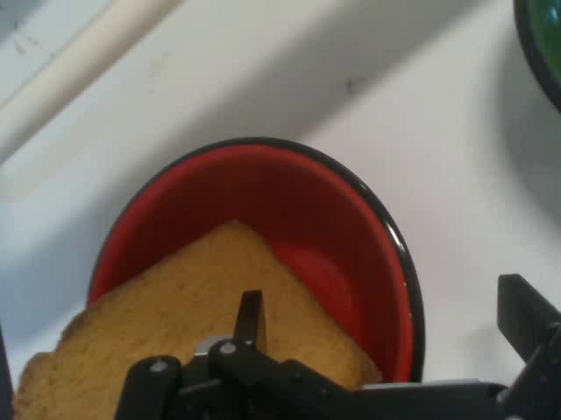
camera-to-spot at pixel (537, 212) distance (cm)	23
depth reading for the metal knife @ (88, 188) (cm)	no metal knife visible
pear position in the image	can't see any pear
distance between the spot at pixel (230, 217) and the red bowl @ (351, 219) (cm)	7
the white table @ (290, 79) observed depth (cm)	29
